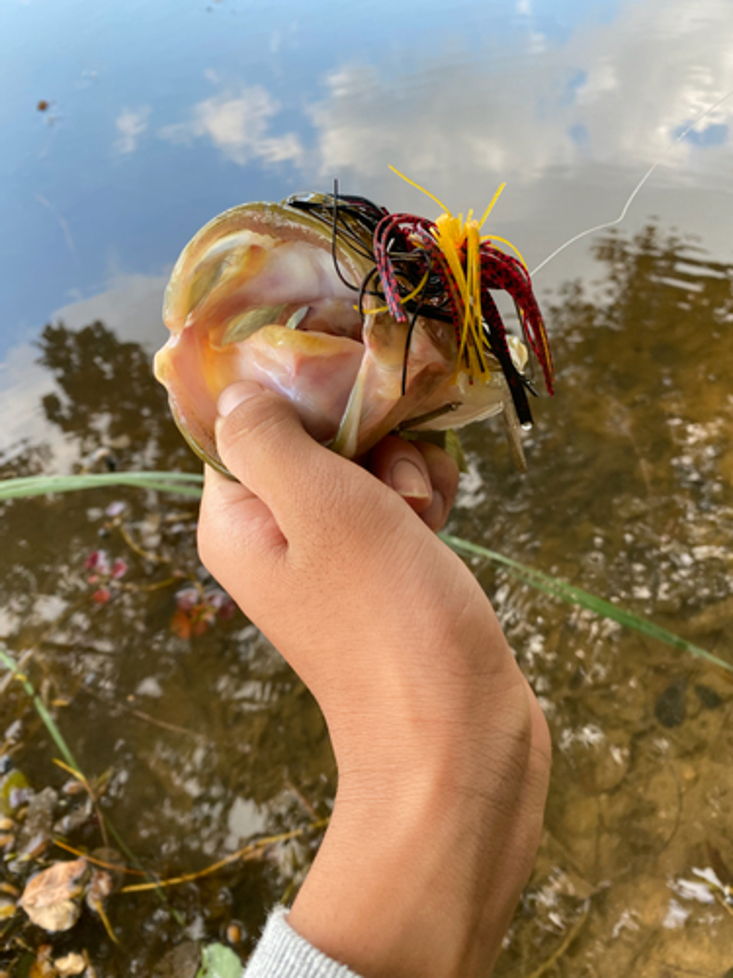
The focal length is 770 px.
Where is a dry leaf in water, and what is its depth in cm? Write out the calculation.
Location: (55, 894)
Edge pixels: (38, 924), (81, 859)
Size in pixels = sqrt((81 - 38)^2 + (924 - 859)^2) = 78 px
Actual size ≈ 5.3 cm
Depth = focal length * actual size / size in pixels = 770 * 5.3 / 78 = 52.3 cm
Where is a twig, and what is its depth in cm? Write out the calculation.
Location: (229, 859)
Edge pixels: (122, 892), (327, 822)
Size in pixels = sqrt((327 - 122)^2 + (892 - 822)^2) = 217 px
Actual size ≈ 15.4 cm
Depth = focal length * actual size / size in pixels = 770 * 15.4 / 217 = 54.6 cm
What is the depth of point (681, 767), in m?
0.546
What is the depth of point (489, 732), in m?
0.332
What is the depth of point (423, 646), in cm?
32.8
